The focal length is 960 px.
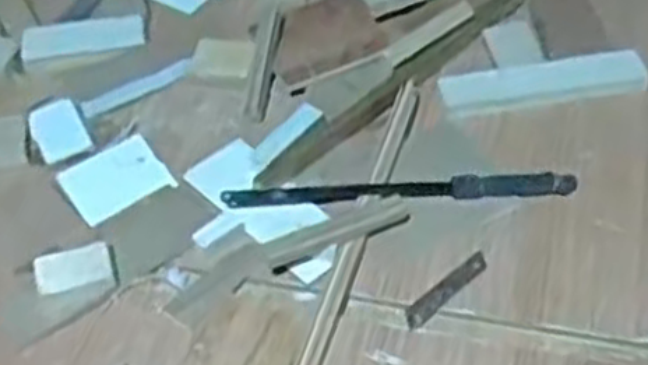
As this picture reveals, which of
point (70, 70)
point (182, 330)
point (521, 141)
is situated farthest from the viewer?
point (70, 70)

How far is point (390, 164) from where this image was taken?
0.86 meters

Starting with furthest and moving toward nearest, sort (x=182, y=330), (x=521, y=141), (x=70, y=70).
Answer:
1. (x=70, y=70)
2. (x=521, y=141)
3. (x=182, y=330)

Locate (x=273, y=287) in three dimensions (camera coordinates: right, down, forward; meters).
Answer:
(-0.041, 0.085, 0.787)

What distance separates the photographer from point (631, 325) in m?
0.75

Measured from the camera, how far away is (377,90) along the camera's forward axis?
35.46 inches

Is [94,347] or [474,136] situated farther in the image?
[474,136]

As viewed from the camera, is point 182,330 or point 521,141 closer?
point 182,330

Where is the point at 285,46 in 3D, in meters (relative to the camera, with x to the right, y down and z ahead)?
(-0.037, -0.131, 0.942)

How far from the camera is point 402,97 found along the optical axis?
2.946 feet

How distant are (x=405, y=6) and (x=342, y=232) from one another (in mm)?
286

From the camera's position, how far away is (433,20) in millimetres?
949

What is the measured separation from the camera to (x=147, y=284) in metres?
0.79

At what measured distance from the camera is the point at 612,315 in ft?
2.48

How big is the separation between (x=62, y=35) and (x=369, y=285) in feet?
1.40

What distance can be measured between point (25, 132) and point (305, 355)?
1.147ft

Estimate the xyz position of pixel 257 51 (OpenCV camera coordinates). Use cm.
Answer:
(-6.4, -12.8, 94.7)

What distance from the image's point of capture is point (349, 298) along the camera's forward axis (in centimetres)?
77.1

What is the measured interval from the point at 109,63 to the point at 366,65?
25.3cm

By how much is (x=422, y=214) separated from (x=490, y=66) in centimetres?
19.0

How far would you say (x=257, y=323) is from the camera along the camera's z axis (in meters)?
0.76

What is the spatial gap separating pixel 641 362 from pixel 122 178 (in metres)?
0.47

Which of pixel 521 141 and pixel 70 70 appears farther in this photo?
pixel 70 70
